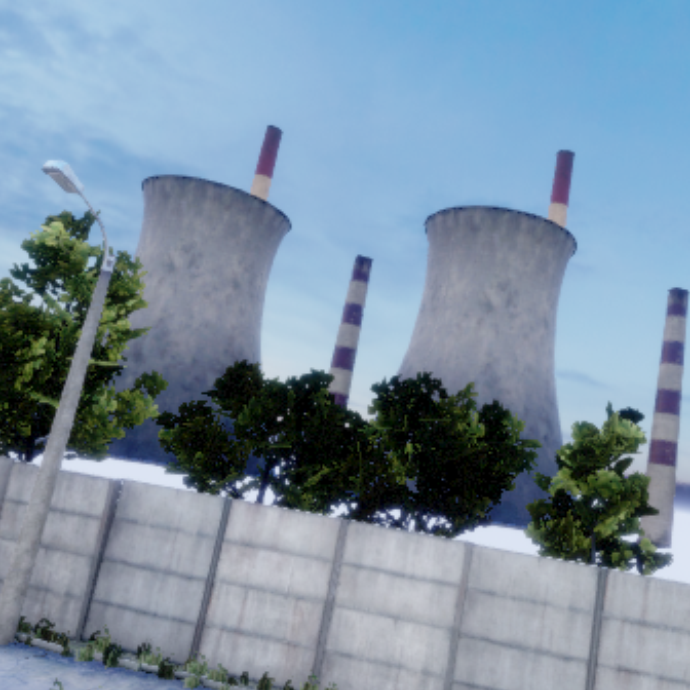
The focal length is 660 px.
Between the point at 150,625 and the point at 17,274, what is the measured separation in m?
10.9

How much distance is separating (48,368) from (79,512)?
4.39m

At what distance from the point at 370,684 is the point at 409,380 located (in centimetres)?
831

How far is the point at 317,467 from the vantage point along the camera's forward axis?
19402 millimetres

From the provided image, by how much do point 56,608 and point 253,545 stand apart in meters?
5.00

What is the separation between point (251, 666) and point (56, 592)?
5.18 metres

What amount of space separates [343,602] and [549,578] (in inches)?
181

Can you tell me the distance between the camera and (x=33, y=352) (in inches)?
768

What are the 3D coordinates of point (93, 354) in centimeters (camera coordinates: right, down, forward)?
(-733, 33, 2173)

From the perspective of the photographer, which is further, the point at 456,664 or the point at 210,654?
the point at 210,654

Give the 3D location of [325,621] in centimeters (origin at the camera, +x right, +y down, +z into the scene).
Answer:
(-28, 615, 1491)

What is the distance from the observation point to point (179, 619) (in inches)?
632

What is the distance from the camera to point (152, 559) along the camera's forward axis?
16.6m

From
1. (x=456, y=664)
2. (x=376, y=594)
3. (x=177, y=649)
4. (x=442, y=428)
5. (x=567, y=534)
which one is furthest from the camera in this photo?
(x=442, y=428)

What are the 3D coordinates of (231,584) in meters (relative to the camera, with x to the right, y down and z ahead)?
(-2.42, 5.53, 15.85)

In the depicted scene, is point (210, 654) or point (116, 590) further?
point (116, 590)

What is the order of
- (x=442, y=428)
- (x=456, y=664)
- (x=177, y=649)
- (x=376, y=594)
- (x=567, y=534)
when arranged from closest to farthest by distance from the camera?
1. (x=456, y=664)
2. (x=376, y=594)
3. (x=177, y=649)
4. (x=567, y=534)
5. (x=442, y=428)

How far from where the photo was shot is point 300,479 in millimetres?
20104

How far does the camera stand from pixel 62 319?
838 inches

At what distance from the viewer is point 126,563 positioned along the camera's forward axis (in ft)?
55.1

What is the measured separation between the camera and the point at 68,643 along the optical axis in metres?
16.5

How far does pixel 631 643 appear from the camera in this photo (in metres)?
12.7
